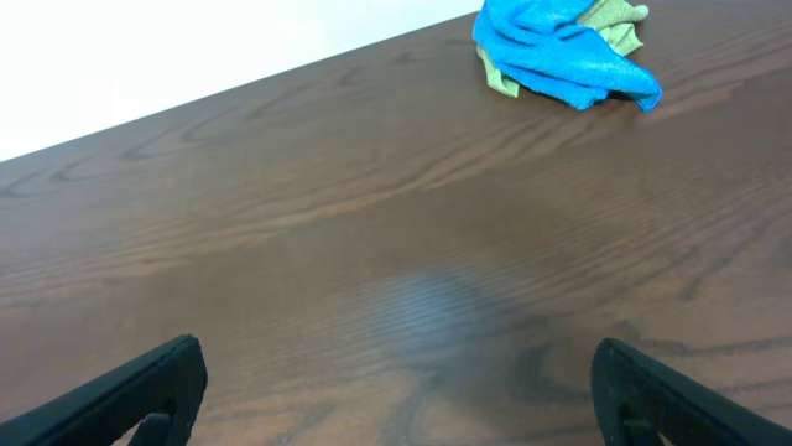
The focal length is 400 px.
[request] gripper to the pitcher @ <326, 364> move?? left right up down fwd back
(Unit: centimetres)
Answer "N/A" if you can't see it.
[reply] N/A
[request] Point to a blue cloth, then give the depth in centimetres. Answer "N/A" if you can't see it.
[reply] <563, 50>, 42.7cm
